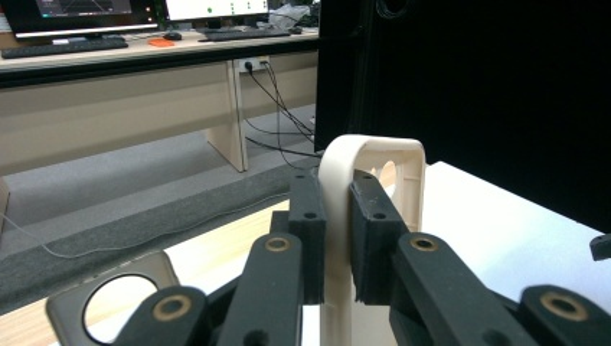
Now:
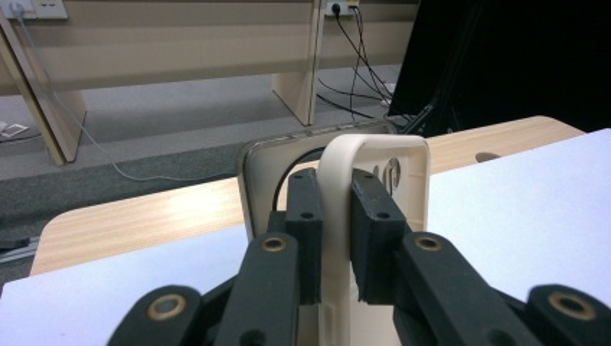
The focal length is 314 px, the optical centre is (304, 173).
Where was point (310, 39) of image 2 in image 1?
[230, 94]
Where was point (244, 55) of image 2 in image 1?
[168, 118]
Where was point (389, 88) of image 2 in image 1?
[315, 124]
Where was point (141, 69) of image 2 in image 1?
[64, 147]
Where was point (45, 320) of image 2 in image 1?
out of view
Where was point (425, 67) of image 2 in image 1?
[335, 106]
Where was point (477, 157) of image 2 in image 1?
hidden
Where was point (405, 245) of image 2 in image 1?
on the gripper
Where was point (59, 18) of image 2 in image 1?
out of view
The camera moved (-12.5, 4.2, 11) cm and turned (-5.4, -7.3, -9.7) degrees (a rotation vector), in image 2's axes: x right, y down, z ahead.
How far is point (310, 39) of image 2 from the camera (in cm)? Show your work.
In image 1: (230, 94)
Lens distortion: small
With the camera's turn undone = (230, 94) rotated by (5.4, 7.3, 9.7) degrees = (286, 55)
Parallax in x = 286 - 310 = -24 px
Pixels from centre = 286 - 304 = -18 px
Depth = (focal length * move right - pixels from centre * move ahead) / parallax = (314 * (-12.5) - (-18) * 11) / (-24) = (-3925 - (-198)) / (-24) = -3727 / (-24) = 155.3 cm
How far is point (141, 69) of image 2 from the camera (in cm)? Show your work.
In image 1: (64, 147)
Lens distortion: small
With the camera's turn undone = (64, 147) rotated by (5.4, 7.3, 9.7) degrees = (128, 86)
Parallax in y = 86 - 69 = 17 px
Pixels from centre = 86 - 173 = -87 px
Depth = (focal length * move down - pixels from centre * move ahead) / parallax = (314 * 4.2 - (-87) * 11) / 17 = (1318.8 - (-957)) / 17 = 2275.8 / 17 = 133.9 cm
